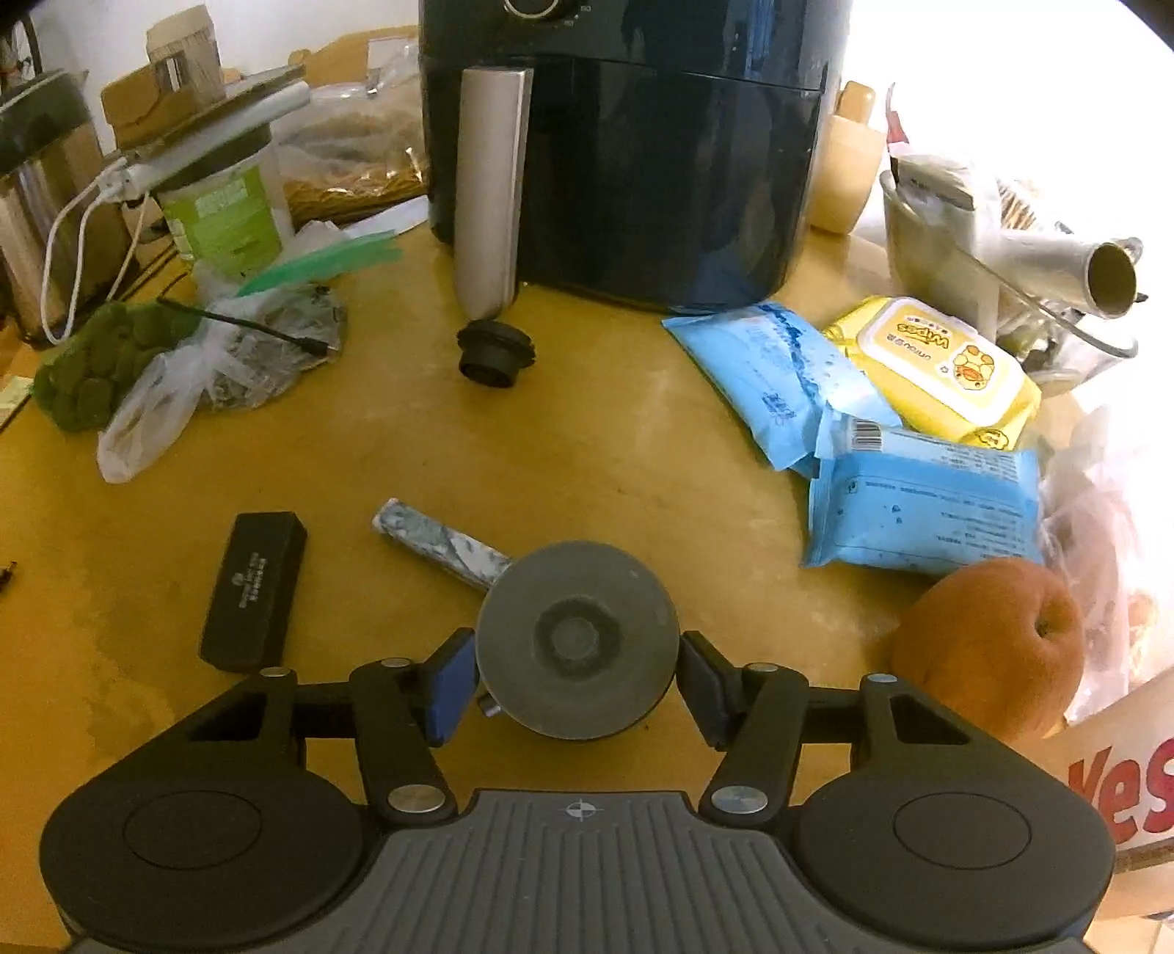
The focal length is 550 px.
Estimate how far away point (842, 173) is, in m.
0.359
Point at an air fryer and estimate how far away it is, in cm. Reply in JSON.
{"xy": [624, 147], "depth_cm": 23.1}
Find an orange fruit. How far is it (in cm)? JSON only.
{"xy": [990, 646], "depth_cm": 13.9}
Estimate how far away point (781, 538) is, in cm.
22.7
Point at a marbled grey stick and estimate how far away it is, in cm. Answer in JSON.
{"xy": [439, 543], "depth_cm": 20.8}
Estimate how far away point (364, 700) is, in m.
0.080
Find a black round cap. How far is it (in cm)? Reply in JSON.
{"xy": [493, 354], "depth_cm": 24.8}
